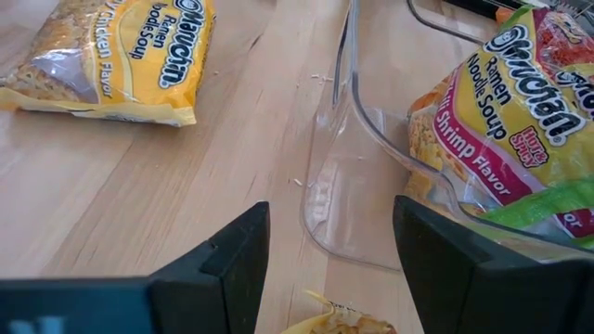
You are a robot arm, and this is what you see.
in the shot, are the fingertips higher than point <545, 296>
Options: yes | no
yes
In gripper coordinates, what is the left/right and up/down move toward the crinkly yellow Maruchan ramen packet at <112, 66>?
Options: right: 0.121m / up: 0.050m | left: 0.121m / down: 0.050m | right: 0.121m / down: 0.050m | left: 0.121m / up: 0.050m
left: 0.121m / up: 0.050m
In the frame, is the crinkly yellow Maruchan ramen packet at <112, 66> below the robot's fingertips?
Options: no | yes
no
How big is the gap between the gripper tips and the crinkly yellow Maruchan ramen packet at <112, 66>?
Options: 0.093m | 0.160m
0.160m
